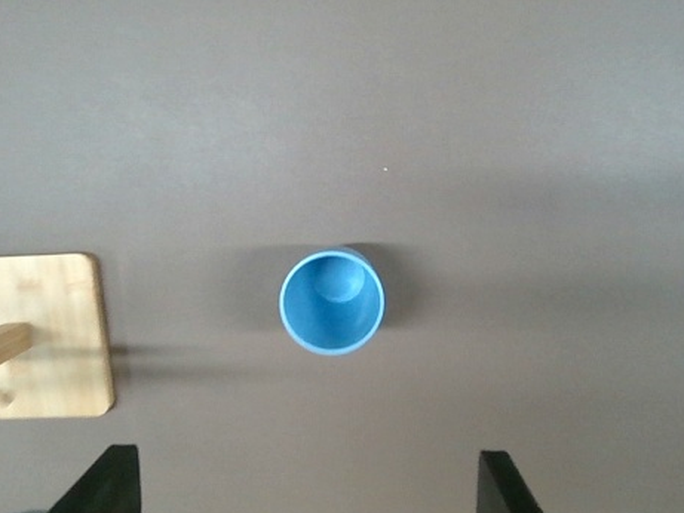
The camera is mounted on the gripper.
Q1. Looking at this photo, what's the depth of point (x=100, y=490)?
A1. 0.126m.

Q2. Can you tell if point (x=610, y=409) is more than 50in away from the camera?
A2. No.

